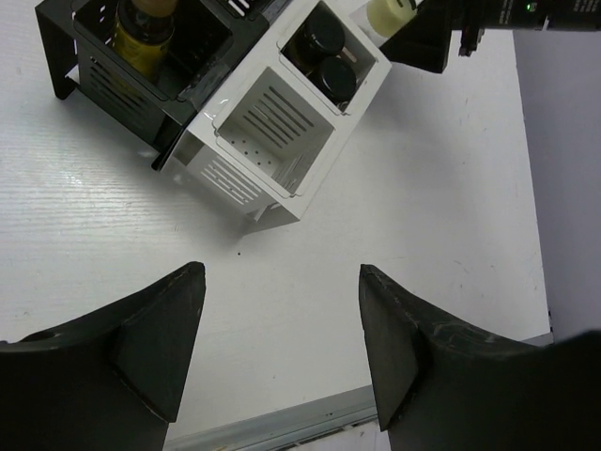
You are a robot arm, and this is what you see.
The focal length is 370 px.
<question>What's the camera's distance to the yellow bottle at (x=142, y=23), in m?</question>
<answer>0.236 meters</answer>
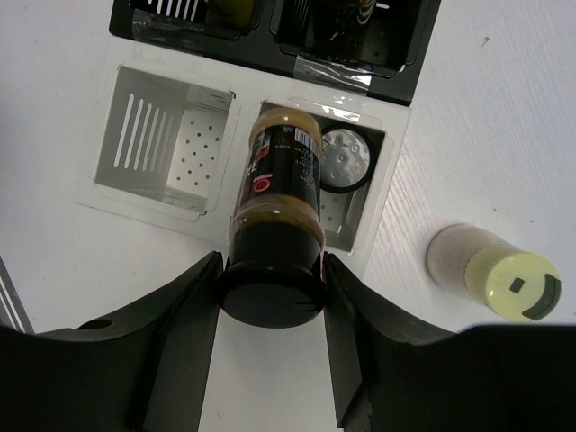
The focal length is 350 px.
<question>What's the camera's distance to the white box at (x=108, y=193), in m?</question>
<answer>0.220 meters</answer>
